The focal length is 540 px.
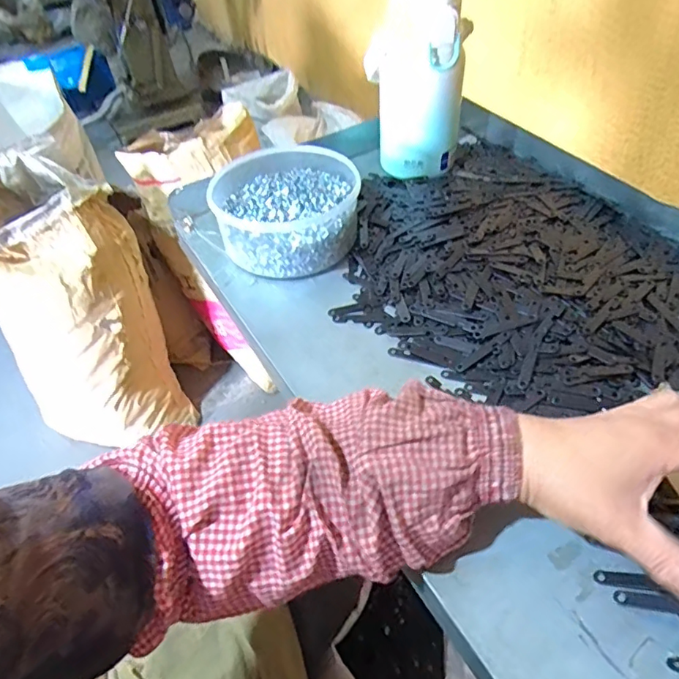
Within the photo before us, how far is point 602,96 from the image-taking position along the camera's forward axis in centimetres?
133.1

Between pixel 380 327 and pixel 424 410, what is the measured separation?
16.9 centimetres

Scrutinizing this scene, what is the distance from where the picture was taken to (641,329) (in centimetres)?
43.3

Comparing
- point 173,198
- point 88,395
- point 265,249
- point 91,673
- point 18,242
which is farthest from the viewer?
point 88,395

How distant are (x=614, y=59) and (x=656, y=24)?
114 millimetres

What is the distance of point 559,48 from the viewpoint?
1.402 m

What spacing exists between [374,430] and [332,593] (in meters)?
0.361

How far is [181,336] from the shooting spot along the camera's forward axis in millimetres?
1596

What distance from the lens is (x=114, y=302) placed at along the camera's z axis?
3.898ft

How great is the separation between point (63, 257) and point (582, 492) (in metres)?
1.118

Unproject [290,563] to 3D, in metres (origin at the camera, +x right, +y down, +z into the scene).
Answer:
(-0.028, 0.126, 0.301)

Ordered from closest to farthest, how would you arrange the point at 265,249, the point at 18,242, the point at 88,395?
the point at 265,249, the point at 18,242, the point at 88,395

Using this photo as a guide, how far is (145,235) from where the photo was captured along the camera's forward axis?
1.492 m

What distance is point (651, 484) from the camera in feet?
0.945

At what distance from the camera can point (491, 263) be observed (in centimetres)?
49.3

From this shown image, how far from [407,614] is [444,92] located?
1.973ft

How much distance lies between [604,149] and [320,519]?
1.422 m

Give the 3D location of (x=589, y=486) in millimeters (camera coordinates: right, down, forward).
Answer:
(135, 79, 289)

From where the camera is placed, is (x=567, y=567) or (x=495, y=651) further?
(x=567, y=567)

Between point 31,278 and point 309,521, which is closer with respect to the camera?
point 309,521

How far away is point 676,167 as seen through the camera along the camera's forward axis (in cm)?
126.2

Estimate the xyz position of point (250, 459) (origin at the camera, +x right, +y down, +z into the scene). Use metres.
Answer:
(-0.052, 0.069, 0.311)

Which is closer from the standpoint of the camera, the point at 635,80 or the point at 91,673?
the point at 91,673
